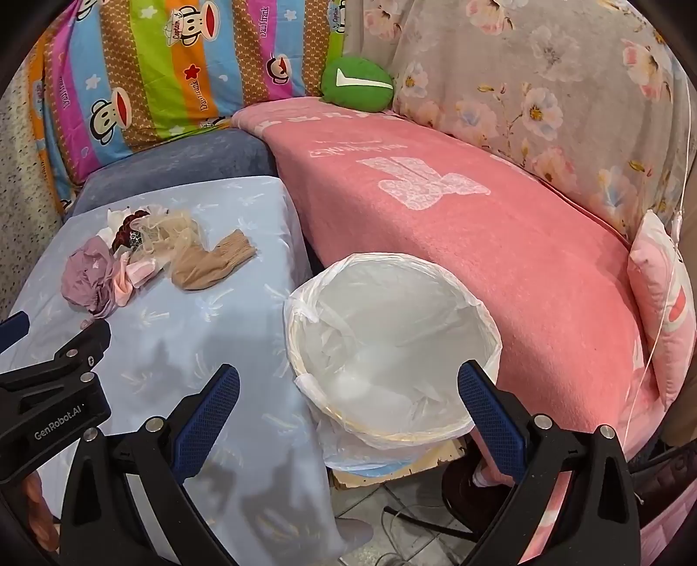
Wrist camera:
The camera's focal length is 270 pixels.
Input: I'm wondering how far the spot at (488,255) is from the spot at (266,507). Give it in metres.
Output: 0.416 metres.
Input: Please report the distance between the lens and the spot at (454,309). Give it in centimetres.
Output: 35.6 centimetres.
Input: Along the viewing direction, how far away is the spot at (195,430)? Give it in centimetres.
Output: 6.6 centimetres.
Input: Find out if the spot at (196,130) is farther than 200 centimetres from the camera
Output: No.
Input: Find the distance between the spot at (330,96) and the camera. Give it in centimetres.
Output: 103.3 centimetres.
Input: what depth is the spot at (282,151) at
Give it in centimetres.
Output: 65.8 centimetres.
